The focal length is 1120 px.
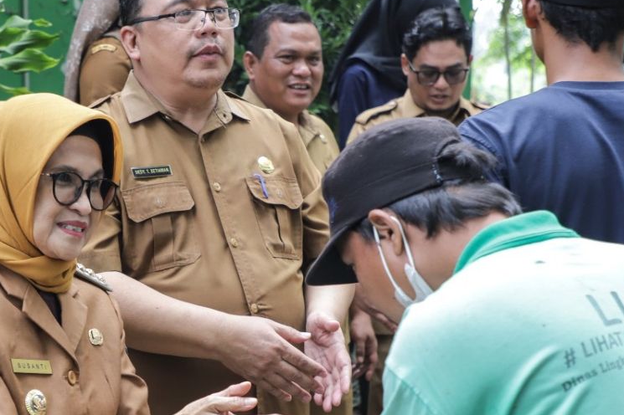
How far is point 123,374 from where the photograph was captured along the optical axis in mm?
2697

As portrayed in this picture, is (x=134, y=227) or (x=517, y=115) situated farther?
(x=134, y=227)

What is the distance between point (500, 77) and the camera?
106 feet

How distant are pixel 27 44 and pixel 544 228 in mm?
3909

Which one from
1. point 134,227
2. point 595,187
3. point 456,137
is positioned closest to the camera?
point 456,137

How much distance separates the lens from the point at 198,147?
3.22 m

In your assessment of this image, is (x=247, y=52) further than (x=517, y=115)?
Yes

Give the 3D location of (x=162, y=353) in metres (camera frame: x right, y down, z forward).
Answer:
(-0.40, 0.39, 3.01)

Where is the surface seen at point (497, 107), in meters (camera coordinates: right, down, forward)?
(0.41, -0.22, 2.50)

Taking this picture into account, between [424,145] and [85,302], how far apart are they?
1.07 meters

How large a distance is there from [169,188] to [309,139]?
166 centimetres

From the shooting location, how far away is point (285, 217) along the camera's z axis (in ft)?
10.8

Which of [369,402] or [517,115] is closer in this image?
[517,115]

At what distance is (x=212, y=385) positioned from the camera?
3.14 meters

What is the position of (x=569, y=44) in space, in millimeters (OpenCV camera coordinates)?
(572, -362, 2488)

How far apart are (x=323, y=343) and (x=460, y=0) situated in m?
7.80

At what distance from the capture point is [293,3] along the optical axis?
23.3ft

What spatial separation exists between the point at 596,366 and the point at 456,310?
0.72 ft

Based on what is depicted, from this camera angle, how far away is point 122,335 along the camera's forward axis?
8.99 feet

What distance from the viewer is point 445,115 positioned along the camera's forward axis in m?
4.96

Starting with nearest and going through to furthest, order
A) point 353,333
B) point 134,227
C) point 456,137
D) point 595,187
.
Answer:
1. point 456,137
2. point 595,187
3. point 134,227
4. point 353,333

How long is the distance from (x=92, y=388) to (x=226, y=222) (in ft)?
2.46

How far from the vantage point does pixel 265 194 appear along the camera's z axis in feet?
10.6
